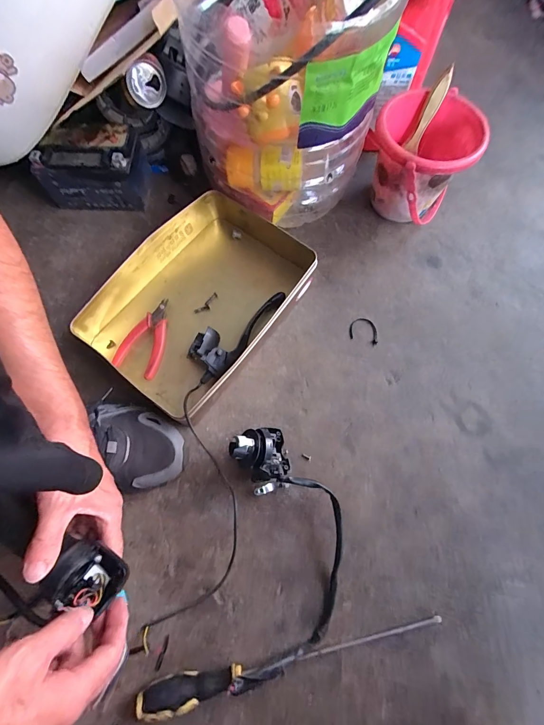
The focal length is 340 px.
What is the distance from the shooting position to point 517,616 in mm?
400

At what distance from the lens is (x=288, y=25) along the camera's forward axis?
40.2 centimetres

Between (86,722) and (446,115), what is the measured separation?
2.954 ft

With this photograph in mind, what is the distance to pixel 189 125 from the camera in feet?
1.871

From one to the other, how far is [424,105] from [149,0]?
15.26 inches

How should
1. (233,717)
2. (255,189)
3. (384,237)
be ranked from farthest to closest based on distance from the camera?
(384,237) → (255,189) → (233,717)

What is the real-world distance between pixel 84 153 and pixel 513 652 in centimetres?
85.3

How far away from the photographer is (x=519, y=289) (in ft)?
1.794

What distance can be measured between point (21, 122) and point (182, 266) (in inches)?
10.39

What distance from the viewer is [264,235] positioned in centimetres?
53.8

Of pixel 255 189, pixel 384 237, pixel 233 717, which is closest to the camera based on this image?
pixel 233 717

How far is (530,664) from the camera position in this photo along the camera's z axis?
0.382 meters

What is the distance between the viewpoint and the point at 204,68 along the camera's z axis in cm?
36.5

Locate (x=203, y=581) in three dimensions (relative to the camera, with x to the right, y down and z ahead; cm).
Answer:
(-8.2, 26.3, 40.6)

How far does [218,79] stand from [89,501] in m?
0.449

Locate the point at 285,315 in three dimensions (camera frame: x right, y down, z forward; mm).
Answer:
(20, -71, 516)

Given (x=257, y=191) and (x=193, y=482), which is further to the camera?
(x=257, y=191)

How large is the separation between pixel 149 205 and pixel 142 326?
9.29 inches

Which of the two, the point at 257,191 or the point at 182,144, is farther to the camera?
the point at 182,144

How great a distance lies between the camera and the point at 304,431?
46.2 centimetres

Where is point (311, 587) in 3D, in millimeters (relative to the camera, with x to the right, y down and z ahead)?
(48, 272, 410)

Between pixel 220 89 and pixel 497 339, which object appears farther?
pixel 497 339

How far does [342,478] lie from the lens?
446 millimetres
